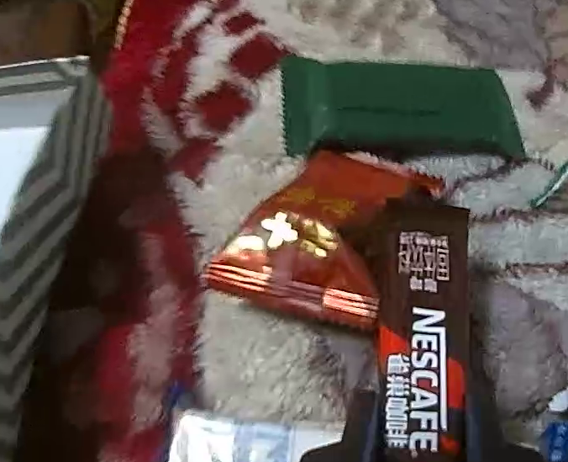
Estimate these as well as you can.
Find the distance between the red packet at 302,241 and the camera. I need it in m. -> about 0.146 meters
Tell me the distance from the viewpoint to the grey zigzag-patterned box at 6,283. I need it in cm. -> about 14.5 centimeters
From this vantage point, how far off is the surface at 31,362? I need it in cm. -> about 15.8 centimeters
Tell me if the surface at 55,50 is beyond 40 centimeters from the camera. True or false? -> false
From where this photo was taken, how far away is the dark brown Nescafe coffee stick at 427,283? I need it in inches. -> about 5.1 inches
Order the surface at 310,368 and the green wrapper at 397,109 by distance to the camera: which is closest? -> the surface at 310,368
